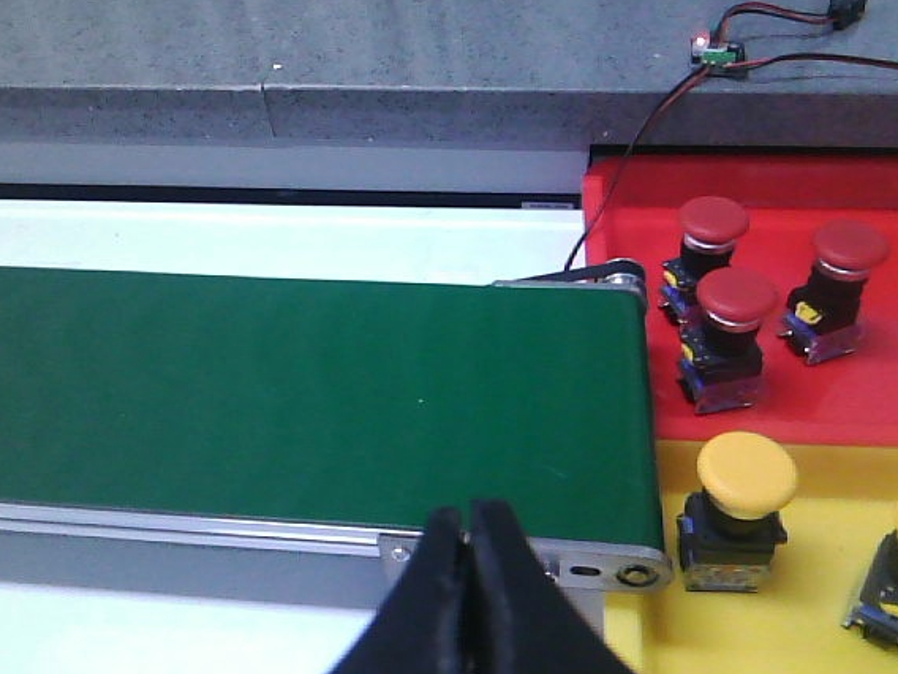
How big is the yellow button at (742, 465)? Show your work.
Real size ≈ 3.6 cm
Opposite edges: (720, 435), (775, 510)
Size in pixels = √((775 - 720)² + (510 - 435)²) = 93 px
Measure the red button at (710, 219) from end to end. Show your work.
Real size ≈ 3.5 cm
Opposite edges: (680, 219), (748, 219)
Size in pixels = 748 - 680 = 68 px
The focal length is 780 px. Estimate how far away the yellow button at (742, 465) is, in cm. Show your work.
Distance from the camera = focal length · real size / size in pixels = 780 · 3.6 / 93 = 30.2 cm
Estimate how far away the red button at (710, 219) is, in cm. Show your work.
Distance from the camera = focal length · real size / size in pixels = 780 · 3.5 / 68 = 40.1 cm
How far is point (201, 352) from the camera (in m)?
0.378
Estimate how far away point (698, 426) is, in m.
0.382
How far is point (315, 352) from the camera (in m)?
0.376
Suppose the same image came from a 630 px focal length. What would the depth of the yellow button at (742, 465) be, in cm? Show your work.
Distance from the camera = focal length · real size / size in pixels = 630 · 3.6 / 93 = 24.4 cm
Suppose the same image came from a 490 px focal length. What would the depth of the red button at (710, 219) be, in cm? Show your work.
Distance from the camera = focal length · real size / size in pixels = 490 · 3.5 / 68 = 25.2 cm
